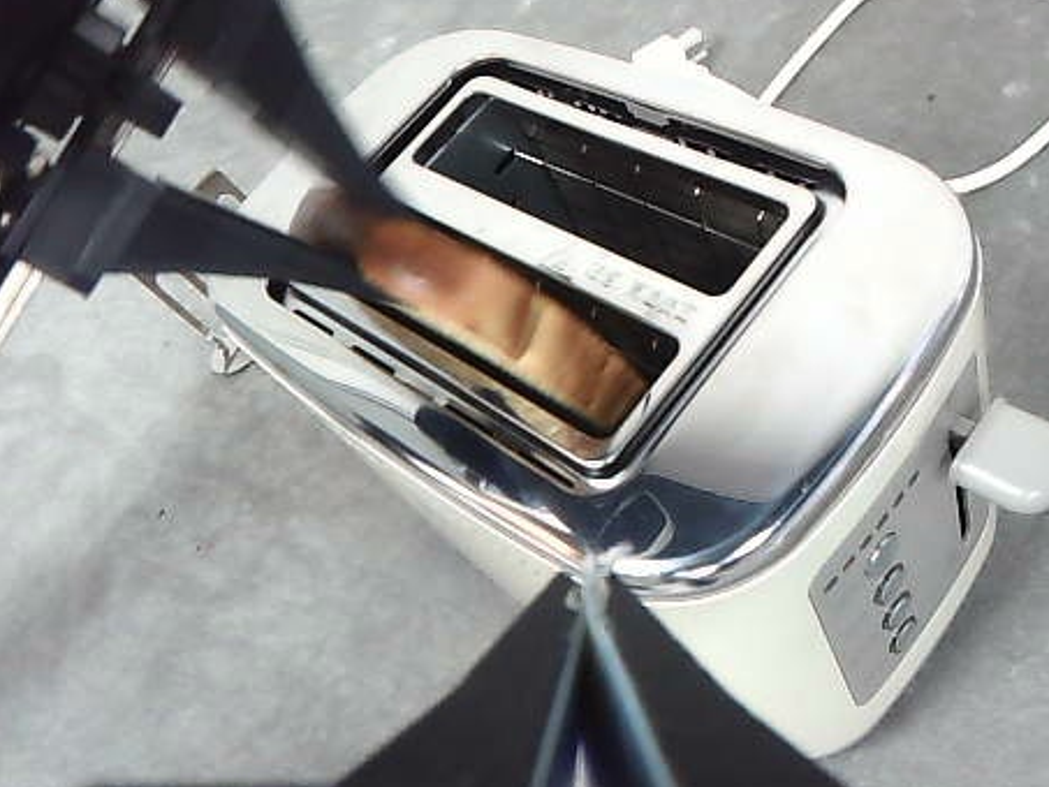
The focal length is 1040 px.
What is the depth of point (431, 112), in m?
0.382
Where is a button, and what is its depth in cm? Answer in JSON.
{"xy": [1017, 461], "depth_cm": 28.6}
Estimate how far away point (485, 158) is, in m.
0.390
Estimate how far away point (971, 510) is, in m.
0.345
